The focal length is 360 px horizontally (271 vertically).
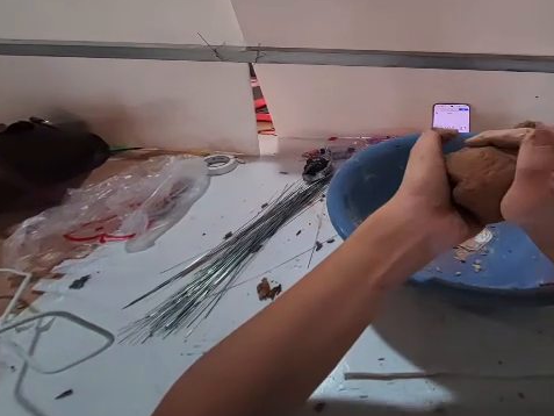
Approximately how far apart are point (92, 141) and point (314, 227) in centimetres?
61.1

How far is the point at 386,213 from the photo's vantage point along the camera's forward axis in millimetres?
266

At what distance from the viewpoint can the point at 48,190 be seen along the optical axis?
0.840m

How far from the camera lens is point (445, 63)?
0.527 metres

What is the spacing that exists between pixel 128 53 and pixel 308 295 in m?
0.699

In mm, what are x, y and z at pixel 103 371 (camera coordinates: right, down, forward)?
(-156, 205, 513)

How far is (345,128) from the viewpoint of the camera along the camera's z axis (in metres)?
0.873

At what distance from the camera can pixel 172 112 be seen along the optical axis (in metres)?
0.877

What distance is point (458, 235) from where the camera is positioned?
263mm

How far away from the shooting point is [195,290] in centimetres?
56.9

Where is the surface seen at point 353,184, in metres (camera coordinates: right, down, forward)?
(0.100, -0.038, 0.488)

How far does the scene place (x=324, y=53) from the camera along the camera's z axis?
1.962 ft

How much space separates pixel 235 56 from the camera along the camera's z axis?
666 millimetres

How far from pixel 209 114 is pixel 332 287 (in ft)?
2.192

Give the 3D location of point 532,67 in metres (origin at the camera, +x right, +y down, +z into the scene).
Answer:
(0.437, -0.315, 0.486)
